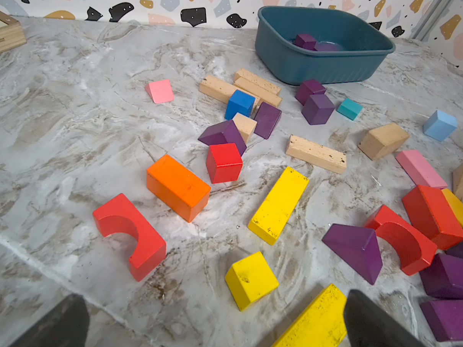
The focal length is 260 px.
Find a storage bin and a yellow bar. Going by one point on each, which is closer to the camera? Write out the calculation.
Storage bin: pixel (322, 70), depth ≈ 43.0 cm
Yellow bar: pixel (302, 333), depth ≈ 18.8 cm
Compare the depths: 18.8 < 43.0
Closer: yellow bar
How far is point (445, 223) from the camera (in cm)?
26.6
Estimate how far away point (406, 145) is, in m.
0.390
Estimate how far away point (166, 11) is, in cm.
53.3
